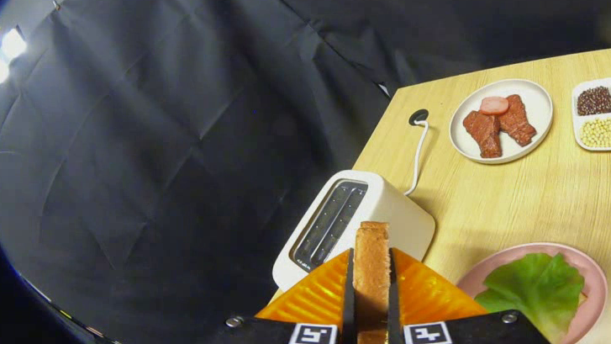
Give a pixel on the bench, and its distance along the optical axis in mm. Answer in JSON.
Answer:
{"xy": [583, 196], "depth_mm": 216}

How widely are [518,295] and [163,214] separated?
3.134ft

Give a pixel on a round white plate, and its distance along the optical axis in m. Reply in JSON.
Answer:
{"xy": [540, 108], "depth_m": 0.329}

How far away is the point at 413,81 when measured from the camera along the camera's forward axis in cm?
93.7

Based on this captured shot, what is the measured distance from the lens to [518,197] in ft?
0.993

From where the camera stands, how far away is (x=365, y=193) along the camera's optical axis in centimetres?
33.1

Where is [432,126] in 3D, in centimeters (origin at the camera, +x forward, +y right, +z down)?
(54.7, 27.4, -11.1)

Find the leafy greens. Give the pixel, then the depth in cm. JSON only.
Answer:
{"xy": [534, 288], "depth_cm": 19.9}

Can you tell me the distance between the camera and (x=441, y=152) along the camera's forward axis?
1.575 ft

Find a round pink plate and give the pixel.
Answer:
[594, 305]

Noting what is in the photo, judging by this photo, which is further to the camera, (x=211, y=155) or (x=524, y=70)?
(x=211, y=155)

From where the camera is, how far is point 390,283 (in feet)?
0.349

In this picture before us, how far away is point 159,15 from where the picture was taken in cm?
76.9

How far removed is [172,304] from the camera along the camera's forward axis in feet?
2.810

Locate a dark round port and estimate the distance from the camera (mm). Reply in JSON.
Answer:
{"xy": [418, 117], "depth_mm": 604}

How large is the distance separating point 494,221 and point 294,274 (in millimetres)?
284

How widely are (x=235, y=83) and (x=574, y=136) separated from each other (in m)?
0.950

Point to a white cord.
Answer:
(418, 150)

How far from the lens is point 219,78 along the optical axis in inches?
34.52

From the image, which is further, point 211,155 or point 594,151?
point 211,155

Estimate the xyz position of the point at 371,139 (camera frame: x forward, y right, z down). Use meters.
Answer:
(0.700, 0.170, -0.098)

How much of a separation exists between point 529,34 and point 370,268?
2.348 feet
